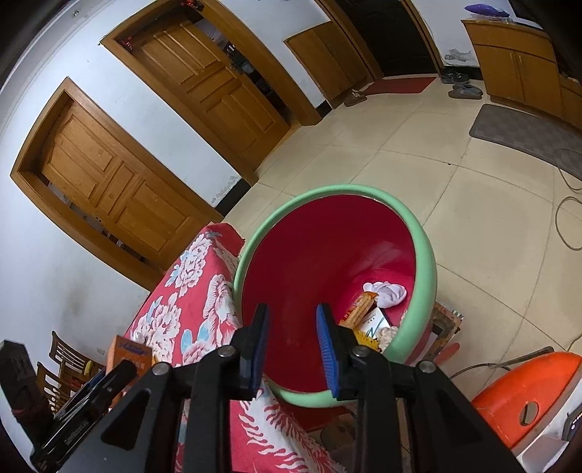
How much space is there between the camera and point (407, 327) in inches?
5.16

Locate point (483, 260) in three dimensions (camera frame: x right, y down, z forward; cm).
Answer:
(62.1, 2.4, 52.5)

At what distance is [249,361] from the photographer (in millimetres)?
75

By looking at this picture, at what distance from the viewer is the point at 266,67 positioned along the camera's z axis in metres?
1.512

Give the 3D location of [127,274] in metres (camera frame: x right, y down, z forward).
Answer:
(-1.460, 0.188, 1.591)

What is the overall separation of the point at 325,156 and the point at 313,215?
132.8 cm

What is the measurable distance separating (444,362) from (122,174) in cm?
235.9

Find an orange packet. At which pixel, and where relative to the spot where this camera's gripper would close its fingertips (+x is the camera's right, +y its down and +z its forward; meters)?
(358, 309), offset (0.116, 0.063, 0.243)

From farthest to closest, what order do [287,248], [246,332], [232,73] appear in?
[232,73], [287,248], [246,332]

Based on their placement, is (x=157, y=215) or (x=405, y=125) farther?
(x=157, y=215)

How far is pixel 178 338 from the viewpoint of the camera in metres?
0.283

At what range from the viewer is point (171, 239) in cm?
196.3

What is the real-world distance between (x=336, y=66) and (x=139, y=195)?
228.9 centimetres

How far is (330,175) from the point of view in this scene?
128.3cm

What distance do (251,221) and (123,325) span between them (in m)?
1.742

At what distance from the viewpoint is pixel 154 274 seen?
1901 millimetres

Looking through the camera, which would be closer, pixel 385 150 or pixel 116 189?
pixel 385 150

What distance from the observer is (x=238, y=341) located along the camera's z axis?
0.090m
